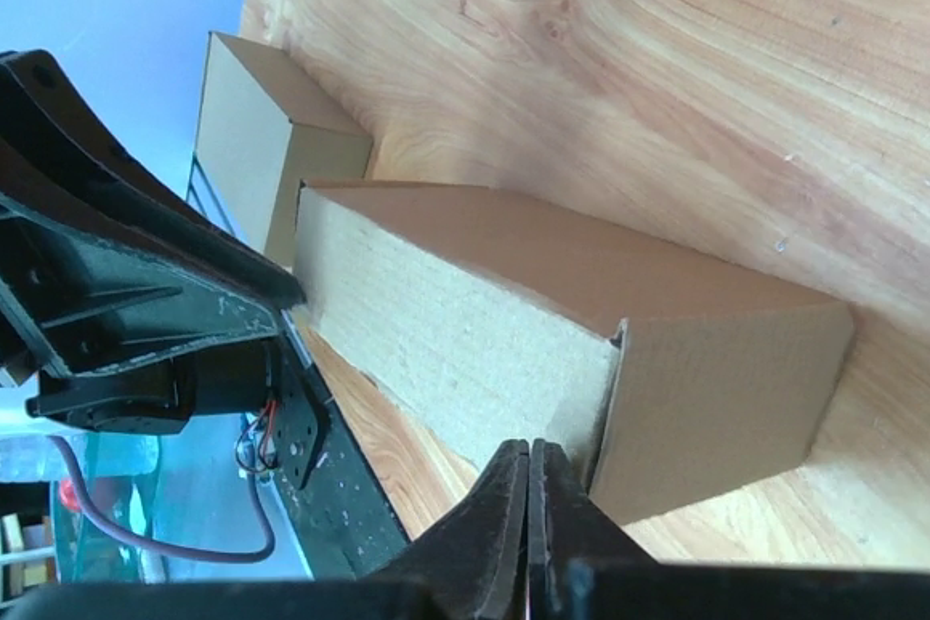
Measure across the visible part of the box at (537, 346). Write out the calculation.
Actual size ≈ 18.8 cm
Endpoints: (295, 266), (811, 437)
Apparent size = √((811 − 295)² + (437 − 266)²) = 544 px
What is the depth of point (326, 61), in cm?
45.9
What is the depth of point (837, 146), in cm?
19.6
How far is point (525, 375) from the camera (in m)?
0.159
